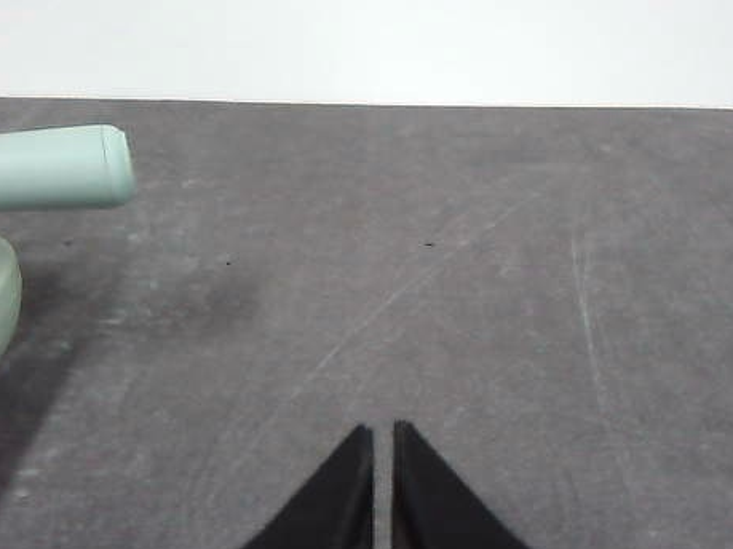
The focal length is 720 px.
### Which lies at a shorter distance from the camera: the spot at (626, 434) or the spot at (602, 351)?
spot at (626, 434)

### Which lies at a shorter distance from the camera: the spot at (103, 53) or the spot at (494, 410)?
spot at (494, 410)

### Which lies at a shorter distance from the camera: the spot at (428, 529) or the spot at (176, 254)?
spot at (428, 529)

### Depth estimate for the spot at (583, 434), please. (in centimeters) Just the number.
31.2

